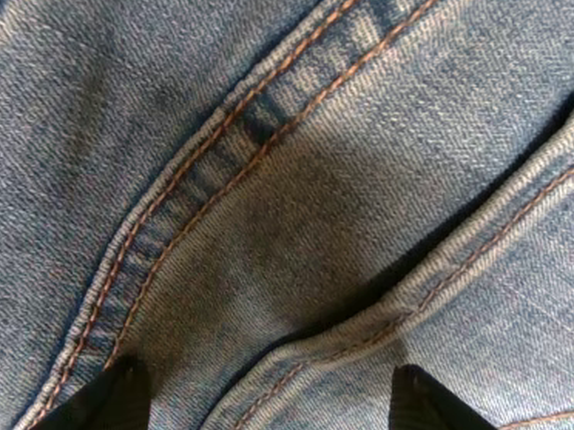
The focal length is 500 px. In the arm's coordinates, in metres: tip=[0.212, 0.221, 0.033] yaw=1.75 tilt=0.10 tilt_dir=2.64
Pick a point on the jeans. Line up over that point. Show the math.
Jeans: at (283, 159)
Going straight down, the gripper lands at: (266, 352)
Offset right in the picture ≈ 0.003 m
Offset up in the picture ≈ 0.041 m
Picture right, in the arm's axes = (cos(yaw), sin(yaw)) = (cos(1.75), sin(1.75)) = (-0.178, 0.984)
Picture up, in the arm's axes = (-sin(yaw), cos(yaw)) = (-0.984, -0.178)
Move = offset right × picture right + offset up × picture up = 0.003 × (-0.178, 0.984) + 0.041 × (-0.984, -0.178) = (-0.041, -0.004) m
Goal = tip + move = (0.212, 0.221) + (-0.041, -0.004) = (0.171, 0.217) m
Distance to move = √((-0.041)² + (-0.004)²) = 0.041 m
Already lined up (within 0.02 m)? 0.041 ≥ 0.02, so no
